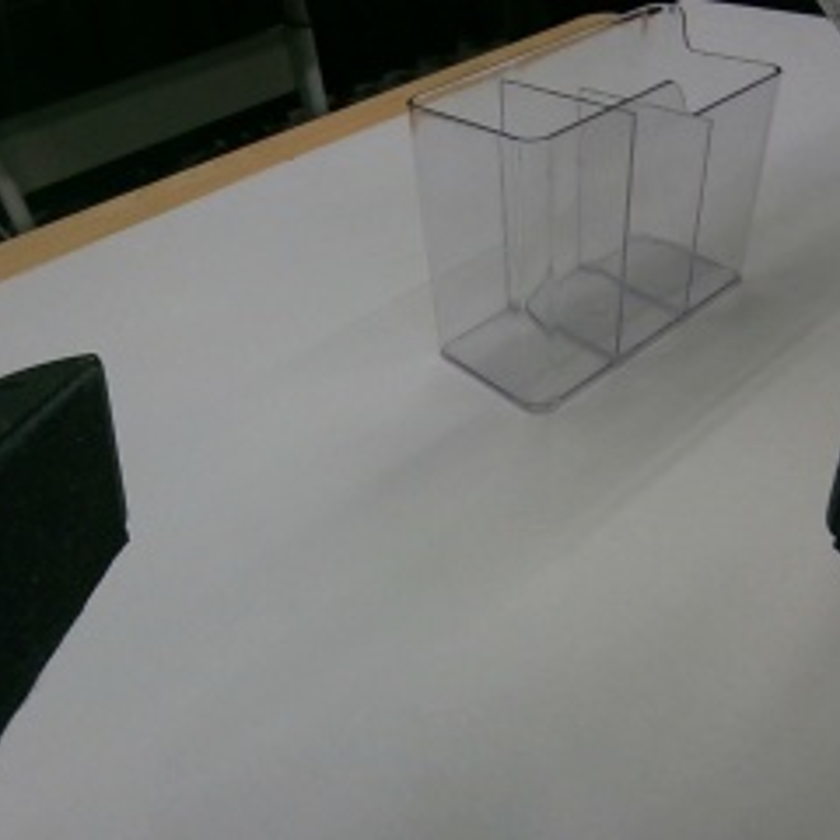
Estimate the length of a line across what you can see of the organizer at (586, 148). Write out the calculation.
True span ~ 13.3 cm
Edges: (430, 272), (763, 143)
Span in pixels = sqrt((763 - 430)**2 + (272 - 143)**2) = 357 px
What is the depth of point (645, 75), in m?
0.306
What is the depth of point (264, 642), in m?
0.223
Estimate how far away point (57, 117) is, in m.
1.616
